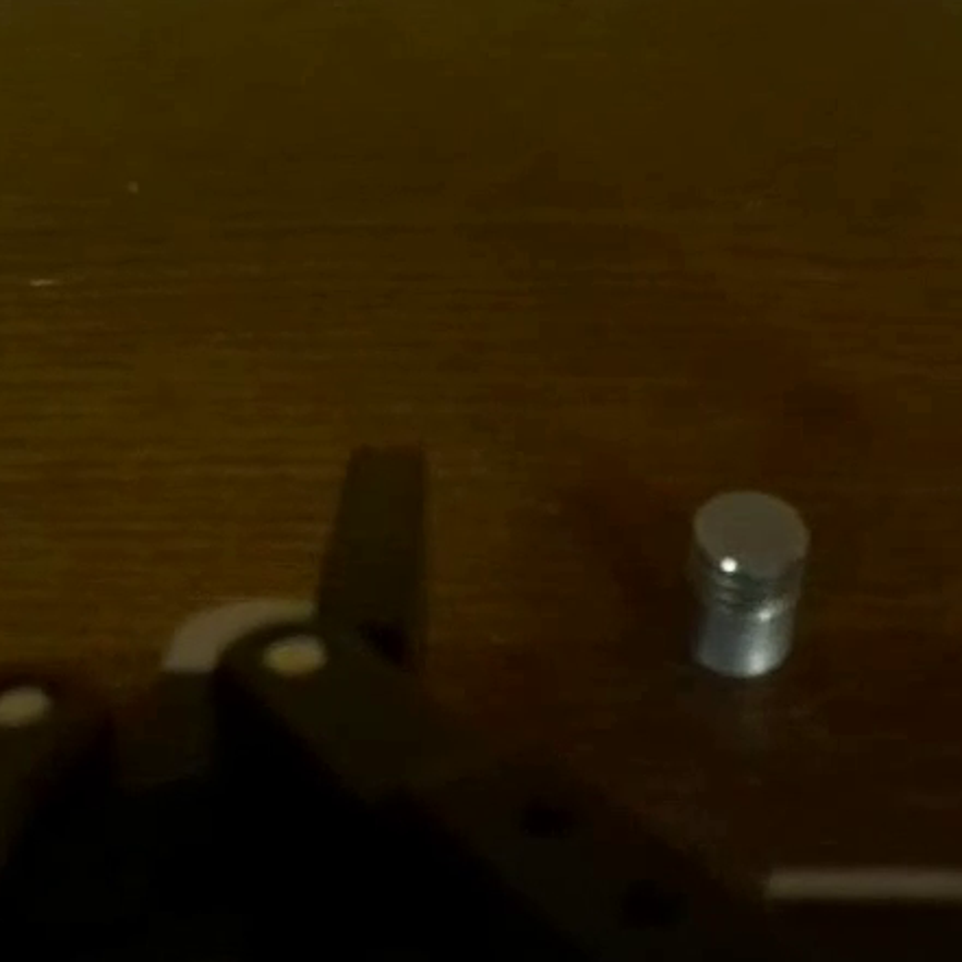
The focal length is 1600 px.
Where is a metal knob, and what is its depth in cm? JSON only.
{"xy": [742, 587], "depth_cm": 16.5}
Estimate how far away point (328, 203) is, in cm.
24.3
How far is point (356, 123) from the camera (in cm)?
26.2
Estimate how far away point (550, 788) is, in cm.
9.5
